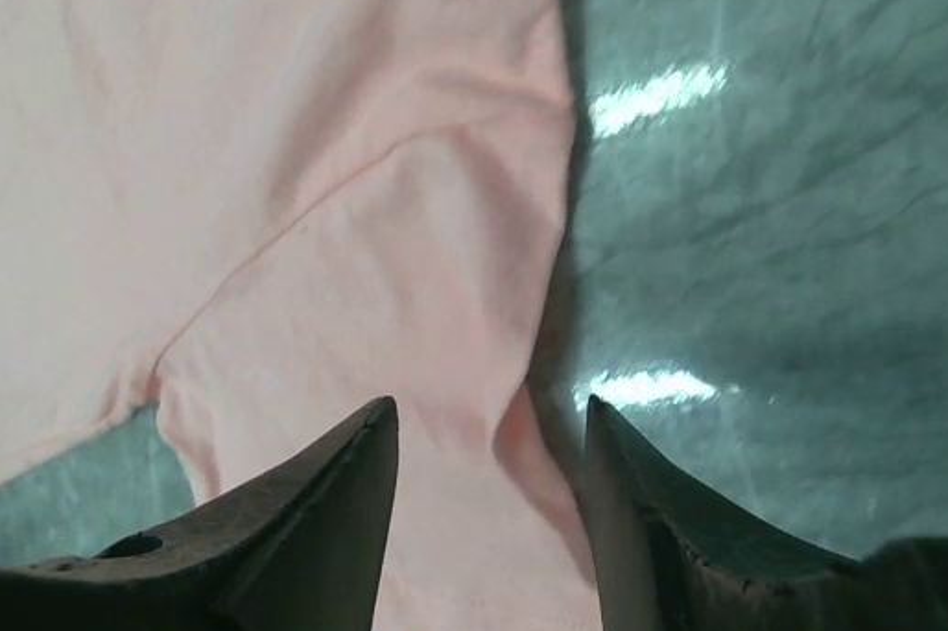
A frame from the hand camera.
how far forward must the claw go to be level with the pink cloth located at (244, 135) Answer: In the pointing direction, the distance still to close between the jaws and the pink cloth located at (244, 135) is 0.115 m.
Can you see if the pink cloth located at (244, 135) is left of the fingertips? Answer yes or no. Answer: Yes
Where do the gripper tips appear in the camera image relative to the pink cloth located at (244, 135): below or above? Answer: In the camera image, the gripper tips are below the pink cloth located at (244, 135).
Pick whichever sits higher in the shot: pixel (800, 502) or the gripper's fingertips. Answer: In the shot, the gripper's fingertips appear higher than pixel (800, 502).
